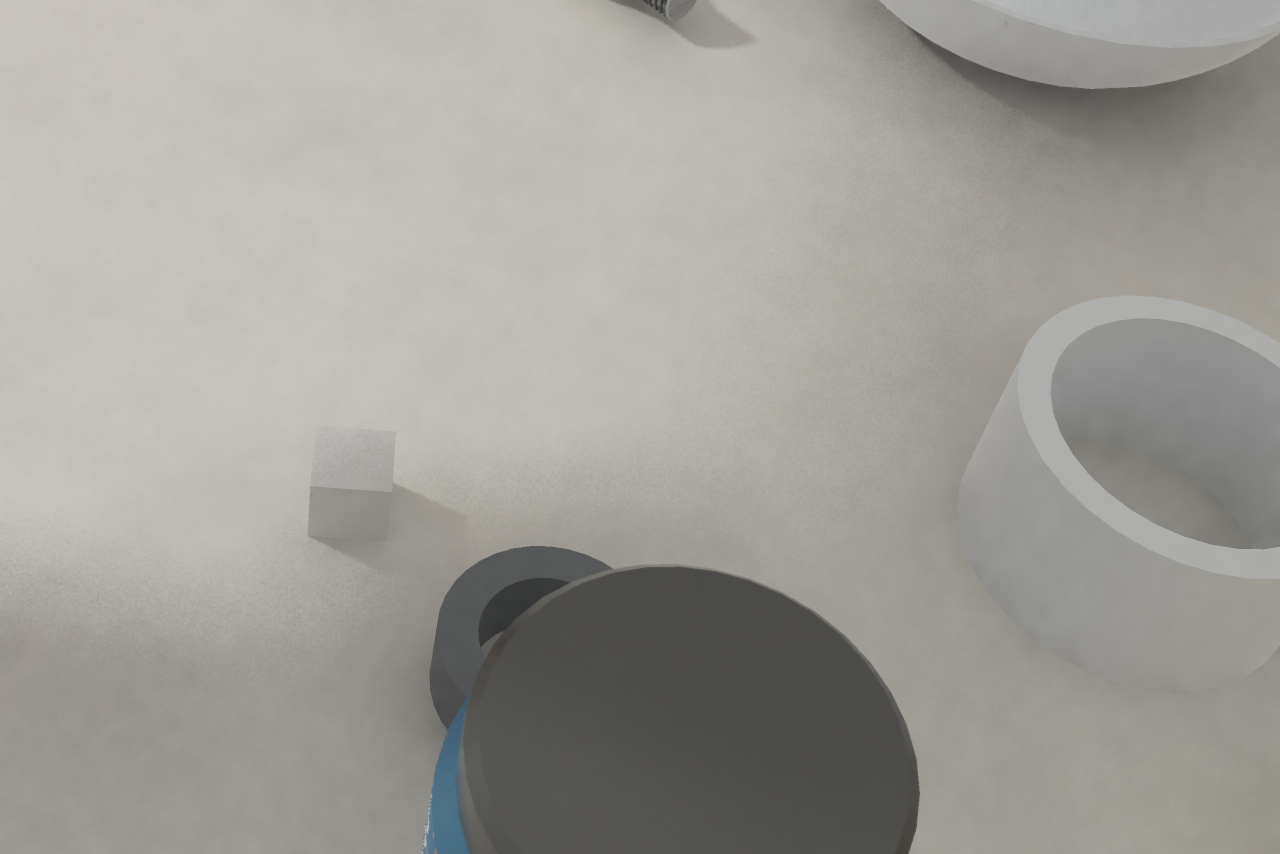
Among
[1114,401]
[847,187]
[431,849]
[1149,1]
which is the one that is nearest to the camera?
[431,849]

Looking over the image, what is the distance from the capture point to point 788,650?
262 millimetres

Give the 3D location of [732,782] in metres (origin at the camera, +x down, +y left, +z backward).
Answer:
(0.051, -0.013, -0.244)

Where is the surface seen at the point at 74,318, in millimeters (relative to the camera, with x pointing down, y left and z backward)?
(-28, 148, -449)

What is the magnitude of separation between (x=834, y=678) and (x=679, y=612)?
0.025 metres

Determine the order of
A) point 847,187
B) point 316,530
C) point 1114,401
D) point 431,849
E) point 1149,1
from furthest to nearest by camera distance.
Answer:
point 1149,1 > point 847,187 > point 1114,401 > point 316,530 > point 431,849

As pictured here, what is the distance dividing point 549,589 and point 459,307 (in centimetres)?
10.9

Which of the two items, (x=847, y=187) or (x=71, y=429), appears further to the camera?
(x=847, y=187)

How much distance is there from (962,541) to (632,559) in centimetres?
9.0

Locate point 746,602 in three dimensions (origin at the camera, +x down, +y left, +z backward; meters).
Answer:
(0.027, -0.017, -0.266)

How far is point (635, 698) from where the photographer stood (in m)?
0.251

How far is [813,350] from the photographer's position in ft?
1.610

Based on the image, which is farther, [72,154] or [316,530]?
[72,154]

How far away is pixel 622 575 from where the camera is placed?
0.266 m

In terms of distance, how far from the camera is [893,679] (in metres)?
0.419

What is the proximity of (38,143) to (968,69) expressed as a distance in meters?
0.309

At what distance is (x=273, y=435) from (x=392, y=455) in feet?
0.132

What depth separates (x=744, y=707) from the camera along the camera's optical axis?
253 millimetres

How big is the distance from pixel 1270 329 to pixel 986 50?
0.413ft

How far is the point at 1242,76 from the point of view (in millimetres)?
626

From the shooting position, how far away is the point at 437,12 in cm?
56.6

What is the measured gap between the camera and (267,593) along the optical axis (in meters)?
0.403
